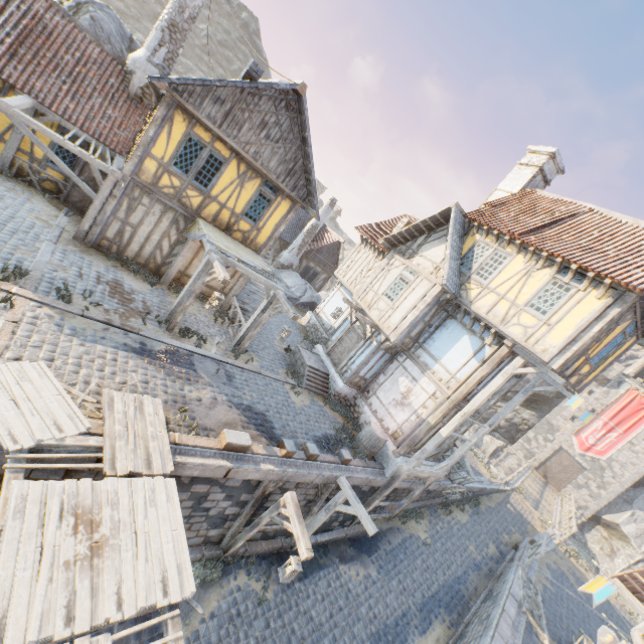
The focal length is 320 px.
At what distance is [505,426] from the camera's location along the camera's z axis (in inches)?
1614

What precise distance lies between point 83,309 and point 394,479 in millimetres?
11821

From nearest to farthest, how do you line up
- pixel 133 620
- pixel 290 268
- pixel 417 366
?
pixel 133 620, pixel 417 366, pixel 290 268

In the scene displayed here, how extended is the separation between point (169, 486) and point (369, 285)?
486 inches

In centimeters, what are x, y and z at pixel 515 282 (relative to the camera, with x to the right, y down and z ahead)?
(697, -143, 1159)

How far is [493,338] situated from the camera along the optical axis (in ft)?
38.9

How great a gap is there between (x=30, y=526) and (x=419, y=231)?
15388 mm

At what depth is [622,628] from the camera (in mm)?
16453

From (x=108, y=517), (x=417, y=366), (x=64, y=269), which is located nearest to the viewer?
(x=108, y=517)

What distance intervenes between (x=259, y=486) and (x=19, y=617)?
5.75m

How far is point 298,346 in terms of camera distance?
1540 centimetres

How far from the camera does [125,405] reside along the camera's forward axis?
6.96 m

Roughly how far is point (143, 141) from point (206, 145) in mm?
1975

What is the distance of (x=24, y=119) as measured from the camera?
30.0 ft

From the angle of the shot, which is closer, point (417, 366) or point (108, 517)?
point (108, 517)

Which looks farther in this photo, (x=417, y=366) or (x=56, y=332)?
(x=417, y=366)

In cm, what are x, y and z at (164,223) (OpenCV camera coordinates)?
(-596, -371, 1218)

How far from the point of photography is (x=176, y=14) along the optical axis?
496 inches

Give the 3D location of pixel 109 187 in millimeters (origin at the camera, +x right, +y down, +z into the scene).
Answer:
(-7172, -4527, 10852)

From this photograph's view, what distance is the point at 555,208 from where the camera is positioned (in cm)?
1306

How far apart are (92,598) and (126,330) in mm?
6598

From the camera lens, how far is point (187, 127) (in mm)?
10797

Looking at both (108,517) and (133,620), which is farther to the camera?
(133,620)
